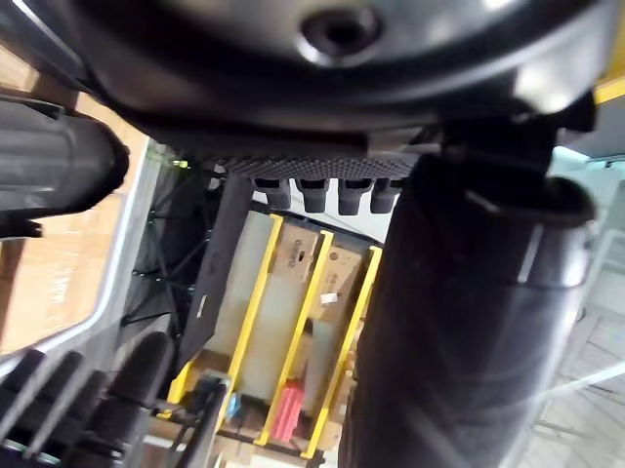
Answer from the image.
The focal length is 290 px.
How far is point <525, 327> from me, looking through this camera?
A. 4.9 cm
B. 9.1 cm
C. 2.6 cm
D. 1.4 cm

A. 4.9 cm

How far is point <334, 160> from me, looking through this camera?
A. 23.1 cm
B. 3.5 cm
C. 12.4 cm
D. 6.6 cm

D. 6.6 cm

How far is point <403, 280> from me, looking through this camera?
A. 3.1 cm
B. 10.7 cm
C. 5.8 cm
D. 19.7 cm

C. 5.8 cm

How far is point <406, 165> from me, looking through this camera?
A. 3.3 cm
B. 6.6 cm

B. 6.6 cm

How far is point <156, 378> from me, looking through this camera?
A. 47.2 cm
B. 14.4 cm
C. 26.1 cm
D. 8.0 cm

B. 14.4 cm

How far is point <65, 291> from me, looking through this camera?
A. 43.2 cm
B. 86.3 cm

A. 43.2 cm

